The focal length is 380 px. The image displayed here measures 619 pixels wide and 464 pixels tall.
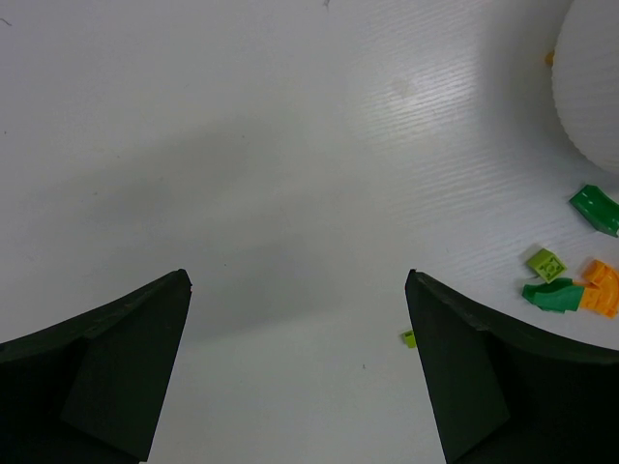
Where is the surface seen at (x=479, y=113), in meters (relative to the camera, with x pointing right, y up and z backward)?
(0.108, 0.077, -0.245)

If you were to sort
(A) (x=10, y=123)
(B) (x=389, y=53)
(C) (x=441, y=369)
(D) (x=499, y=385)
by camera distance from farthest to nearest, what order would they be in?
(A) (x=10, y=123) > (B) (x=389, y=53) > (C) (x=441, y=369) > (D) (x=499, y=385)

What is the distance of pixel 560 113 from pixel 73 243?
33.9cm

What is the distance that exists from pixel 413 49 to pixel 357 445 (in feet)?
1.000

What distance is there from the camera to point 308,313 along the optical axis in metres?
0.286

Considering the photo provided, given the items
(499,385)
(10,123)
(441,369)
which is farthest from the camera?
(10,123)

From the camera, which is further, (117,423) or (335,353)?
(335,353)

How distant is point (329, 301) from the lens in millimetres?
283

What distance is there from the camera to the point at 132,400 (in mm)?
103

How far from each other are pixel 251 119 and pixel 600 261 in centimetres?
26.3

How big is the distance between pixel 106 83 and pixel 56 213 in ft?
0.334

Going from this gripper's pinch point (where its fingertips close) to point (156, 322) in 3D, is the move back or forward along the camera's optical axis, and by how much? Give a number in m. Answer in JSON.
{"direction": "back", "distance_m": 0.030}

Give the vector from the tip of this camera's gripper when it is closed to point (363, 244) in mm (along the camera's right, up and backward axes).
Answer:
(42, 10, -121)

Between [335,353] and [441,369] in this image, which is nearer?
[441,369]

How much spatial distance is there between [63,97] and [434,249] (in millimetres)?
276

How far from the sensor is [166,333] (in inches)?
4.98

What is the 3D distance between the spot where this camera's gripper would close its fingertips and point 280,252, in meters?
0.127

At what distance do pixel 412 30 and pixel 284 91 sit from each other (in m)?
0.088

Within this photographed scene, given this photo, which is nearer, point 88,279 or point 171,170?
point 171,170

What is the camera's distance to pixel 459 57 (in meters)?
0.237

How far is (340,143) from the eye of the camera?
0.831 ft

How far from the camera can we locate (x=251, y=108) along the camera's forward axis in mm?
250

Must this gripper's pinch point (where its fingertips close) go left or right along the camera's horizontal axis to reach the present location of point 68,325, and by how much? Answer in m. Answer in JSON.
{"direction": "left", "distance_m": 0.053}

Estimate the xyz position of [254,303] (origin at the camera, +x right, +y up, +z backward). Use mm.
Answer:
(-44, -53, -286)

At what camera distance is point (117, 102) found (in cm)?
25.3

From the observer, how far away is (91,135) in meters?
0.259

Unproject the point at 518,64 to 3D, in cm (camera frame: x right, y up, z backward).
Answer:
(13.0, 10.6, -23.6)
